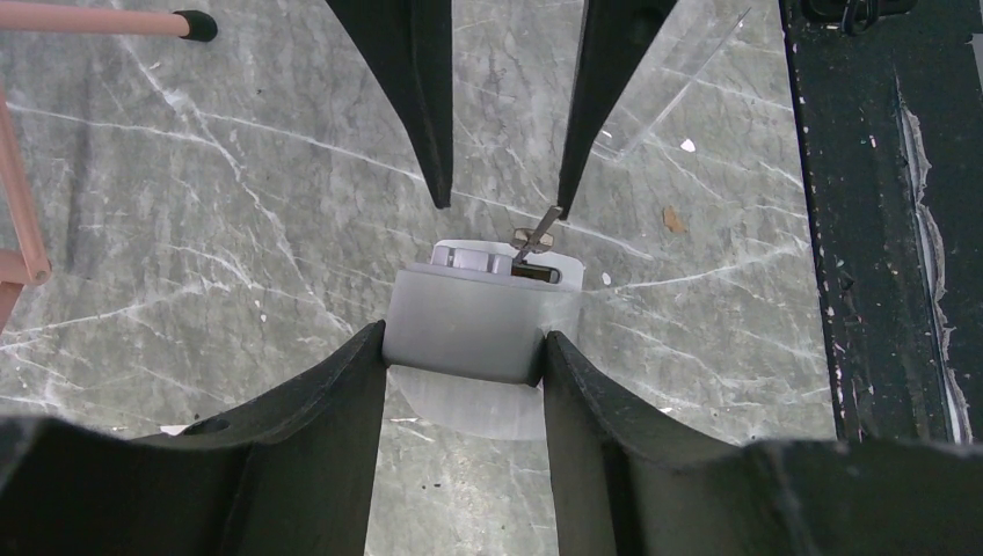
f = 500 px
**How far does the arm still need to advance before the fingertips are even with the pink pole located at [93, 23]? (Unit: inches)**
8.1

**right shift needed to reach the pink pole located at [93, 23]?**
No

